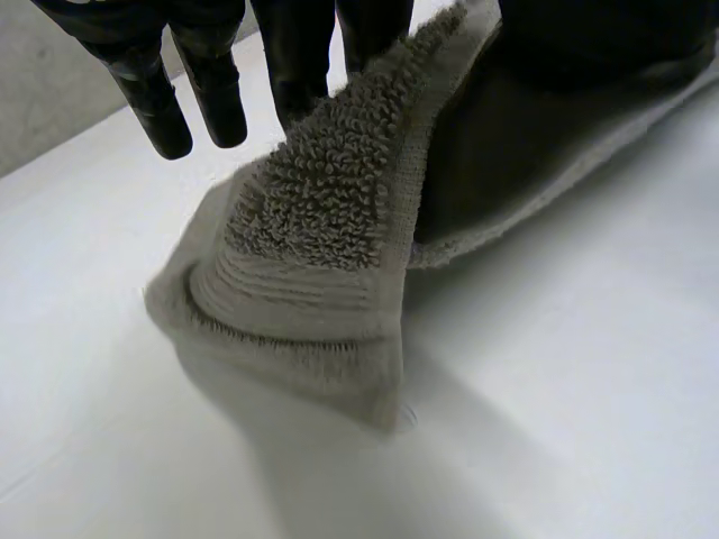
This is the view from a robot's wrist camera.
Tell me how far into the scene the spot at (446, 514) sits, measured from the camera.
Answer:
About 162 mm.
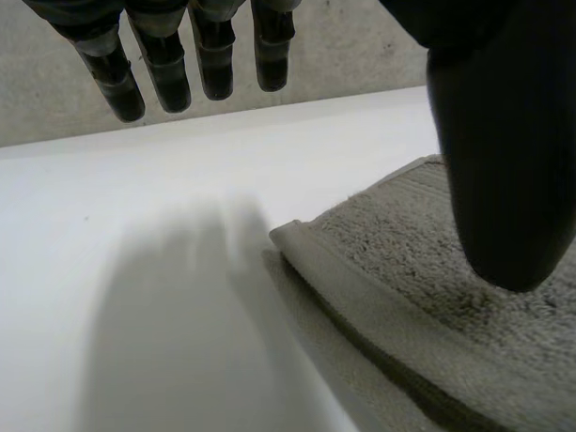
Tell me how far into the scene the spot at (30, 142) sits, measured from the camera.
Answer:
About 566 mm.
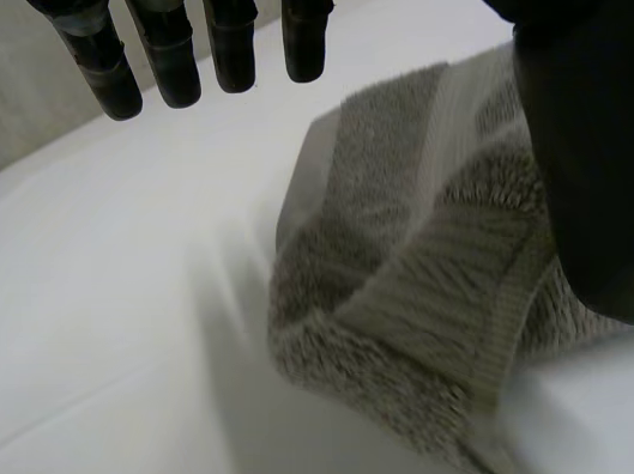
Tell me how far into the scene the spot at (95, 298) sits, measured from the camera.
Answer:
About 301 mm.
